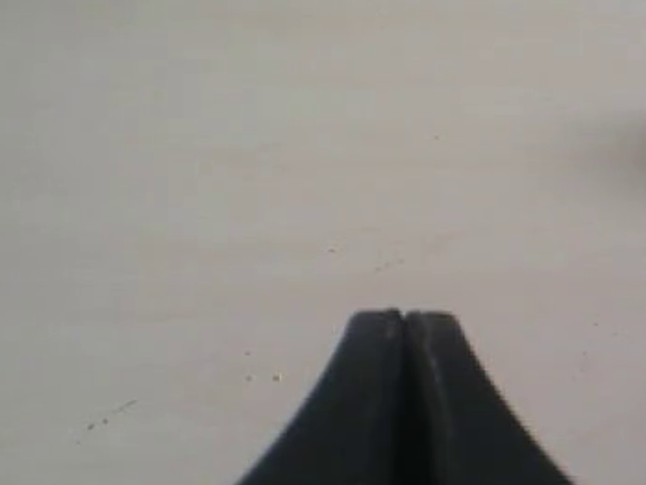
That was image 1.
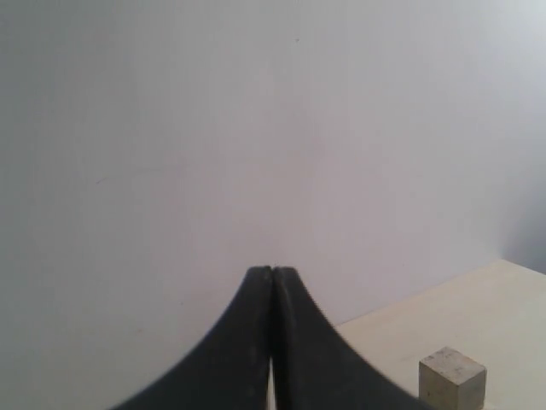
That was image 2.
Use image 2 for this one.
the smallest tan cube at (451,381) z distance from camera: 33.5 cm
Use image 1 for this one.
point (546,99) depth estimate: 46.9 cm
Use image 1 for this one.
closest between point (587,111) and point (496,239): point (496,239)
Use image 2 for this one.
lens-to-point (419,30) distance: 72.4 cm
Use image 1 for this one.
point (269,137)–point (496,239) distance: 13.3 cm
